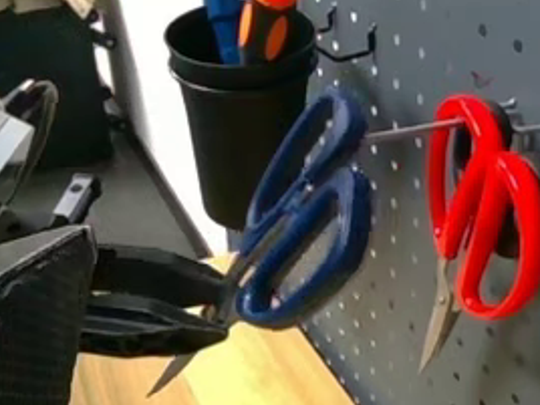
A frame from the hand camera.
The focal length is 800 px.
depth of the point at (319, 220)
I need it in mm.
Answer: 268 mm or so.
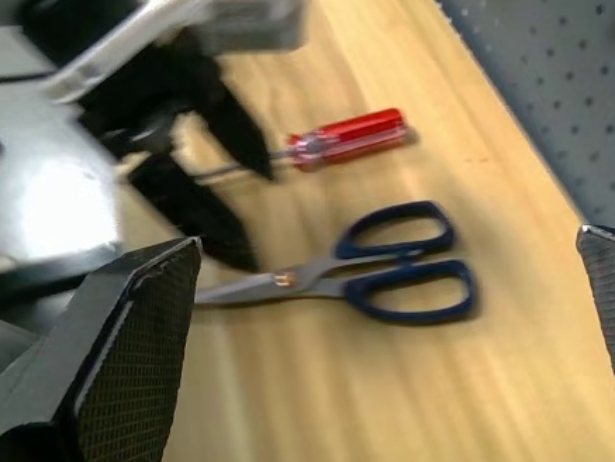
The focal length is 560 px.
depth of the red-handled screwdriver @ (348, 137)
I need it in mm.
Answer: 371 mm or so.
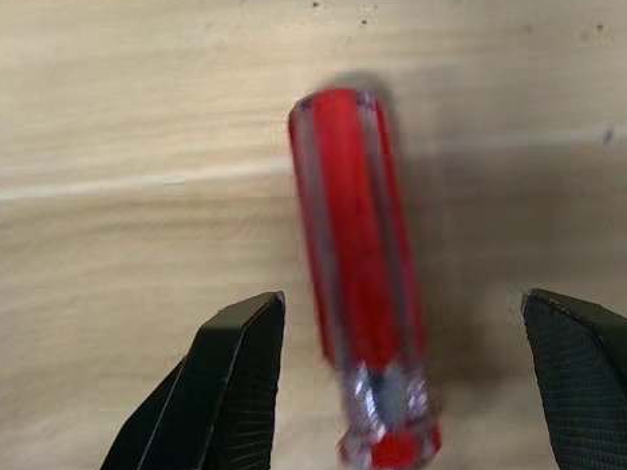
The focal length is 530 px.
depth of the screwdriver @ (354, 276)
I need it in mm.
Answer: 112 mm or so.
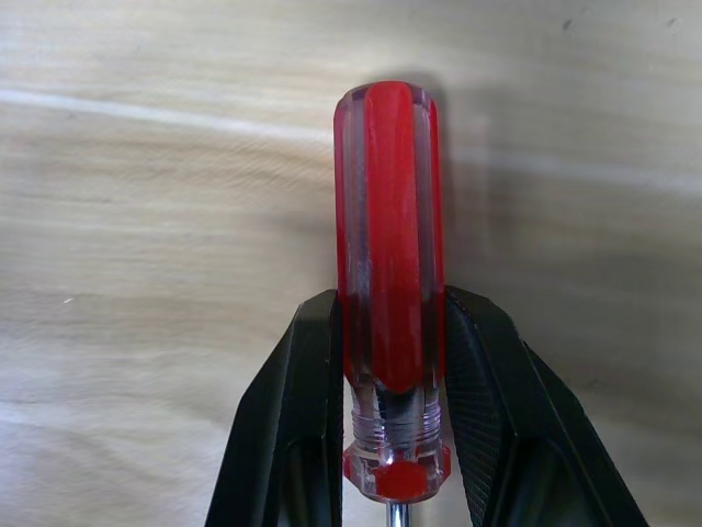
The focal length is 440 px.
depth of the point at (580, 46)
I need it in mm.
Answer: 105 mm or so.
